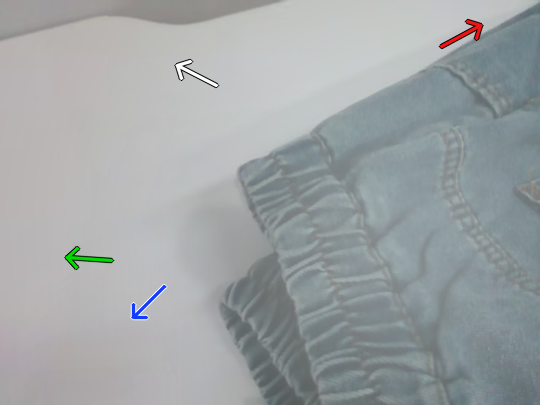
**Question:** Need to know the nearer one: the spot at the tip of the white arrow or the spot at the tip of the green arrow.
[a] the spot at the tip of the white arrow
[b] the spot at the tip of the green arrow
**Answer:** [b] the spot at the tip of the green arrow

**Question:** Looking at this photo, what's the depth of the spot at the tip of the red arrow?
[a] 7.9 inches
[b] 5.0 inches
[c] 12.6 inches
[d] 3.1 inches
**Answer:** [c] 12.6 inches

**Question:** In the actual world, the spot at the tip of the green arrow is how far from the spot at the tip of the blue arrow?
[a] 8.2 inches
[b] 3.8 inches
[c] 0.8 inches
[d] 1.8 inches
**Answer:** [d] 1.8 inches

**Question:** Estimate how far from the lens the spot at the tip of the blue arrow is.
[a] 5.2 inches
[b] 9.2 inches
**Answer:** [b] 9.2 inches

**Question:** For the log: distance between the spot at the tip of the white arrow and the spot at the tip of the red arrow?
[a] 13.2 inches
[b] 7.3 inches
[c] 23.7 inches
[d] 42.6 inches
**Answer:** [b] 7.3 inches

